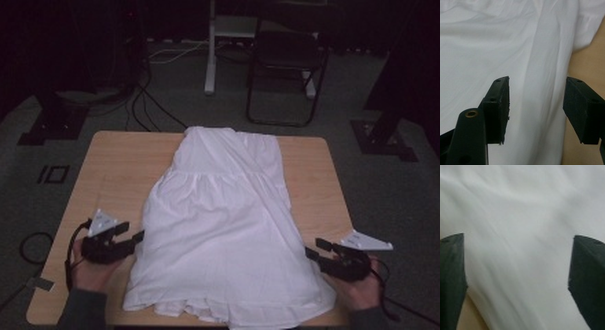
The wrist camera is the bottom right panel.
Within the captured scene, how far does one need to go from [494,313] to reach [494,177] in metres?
0.147

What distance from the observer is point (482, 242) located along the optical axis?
21.1 centimetres

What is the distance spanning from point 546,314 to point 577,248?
0.100 meters

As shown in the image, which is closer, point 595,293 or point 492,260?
point 595,293

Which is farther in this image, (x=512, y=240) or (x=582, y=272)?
(x=512, y=240)

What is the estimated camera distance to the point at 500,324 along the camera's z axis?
176 mm

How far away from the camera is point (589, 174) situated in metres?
0.290

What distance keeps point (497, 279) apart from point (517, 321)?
36mm

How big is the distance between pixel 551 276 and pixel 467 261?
7.0 centimetres

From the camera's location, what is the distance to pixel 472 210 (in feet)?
0.751

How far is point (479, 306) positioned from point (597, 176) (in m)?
0.202

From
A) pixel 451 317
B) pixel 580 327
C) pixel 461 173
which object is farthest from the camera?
pixel 461 173

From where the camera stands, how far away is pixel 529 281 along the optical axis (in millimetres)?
202

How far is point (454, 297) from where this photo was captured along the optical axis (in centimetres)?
8.3

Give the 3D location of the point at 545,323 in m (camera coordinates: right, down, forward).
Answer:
(0.016, 0.055, 0.183)

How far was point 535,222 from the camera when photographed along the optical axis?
237mm

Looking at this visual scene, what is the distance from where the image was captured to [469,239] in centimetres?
21.0

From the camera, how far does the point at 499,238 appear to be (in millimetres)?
218

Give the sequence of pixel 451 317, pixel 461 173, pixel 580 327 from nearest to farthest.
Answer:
pixel 451 317 → pixel 580 327 → pixel 461 173

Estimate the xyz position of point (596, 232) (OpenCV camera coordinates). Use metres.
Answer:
(0.067, -0.014, 0.239)

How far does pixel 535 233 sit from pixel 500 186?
0.065 meters

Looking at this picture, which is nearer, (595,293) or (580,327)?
(595,293)

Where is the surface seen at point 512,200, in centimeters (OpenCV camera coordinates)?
(-1.1, -4.7, 24.7)
